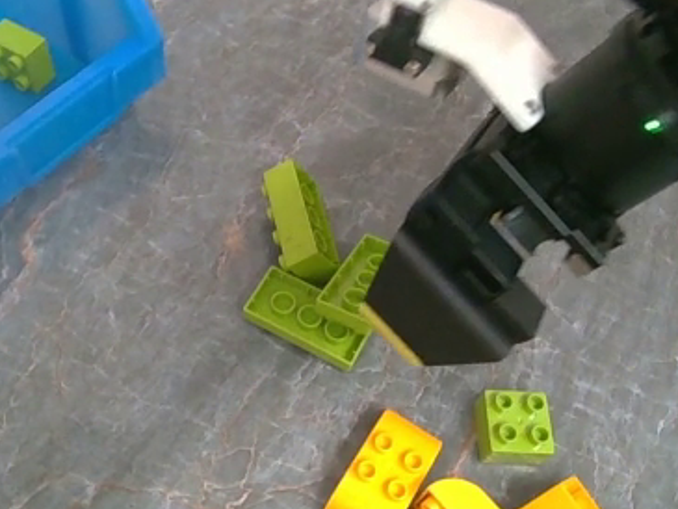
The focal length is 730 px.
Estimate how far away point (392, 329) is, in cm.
28.2
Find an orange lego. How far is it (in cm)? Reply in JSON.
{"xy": [368, 504], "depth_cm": 33.1}
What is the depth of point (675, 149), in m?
0.23
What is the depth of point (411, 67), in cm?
27.7
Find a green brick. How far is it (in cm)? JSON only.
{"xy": [281, 305], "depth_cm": 38.8}
